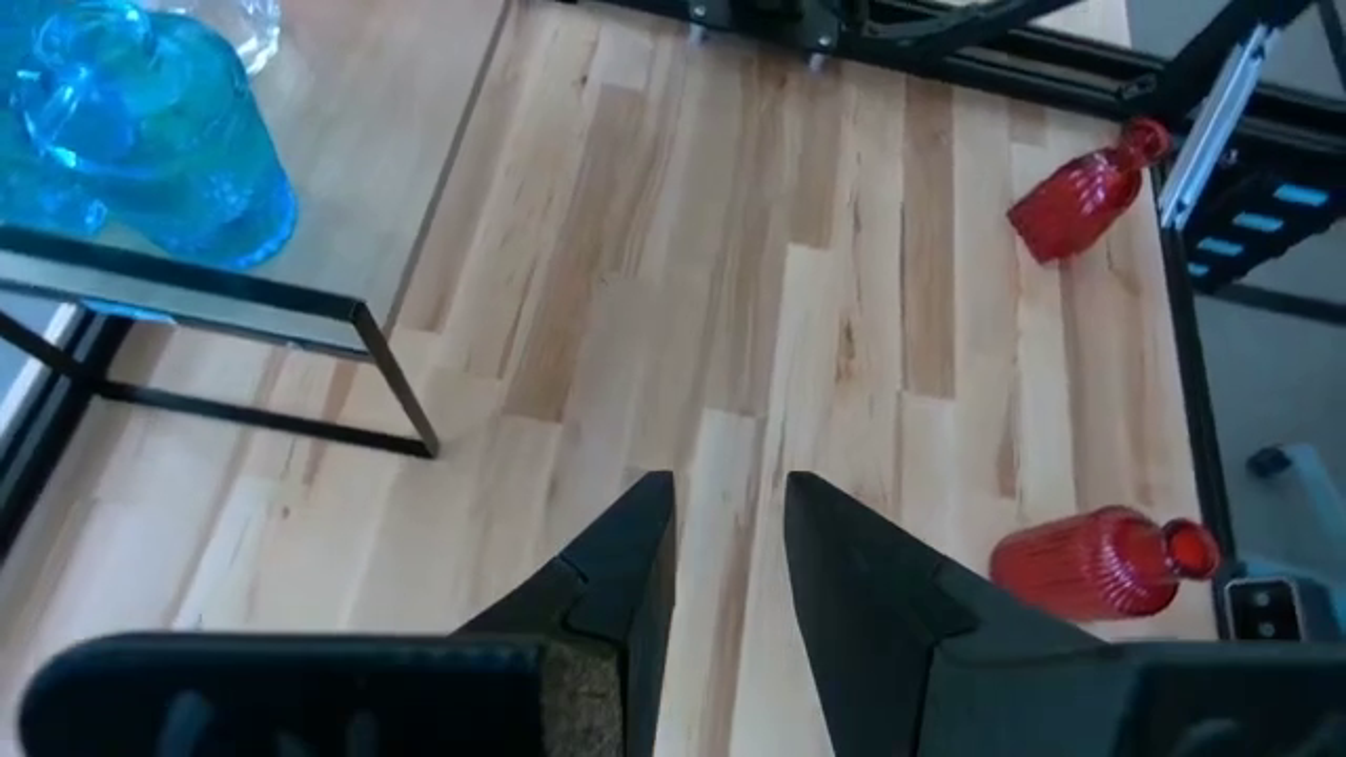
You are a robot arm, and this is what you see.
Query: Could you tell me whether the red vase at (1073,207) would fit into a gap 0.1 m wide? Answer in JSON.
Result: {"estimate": true}
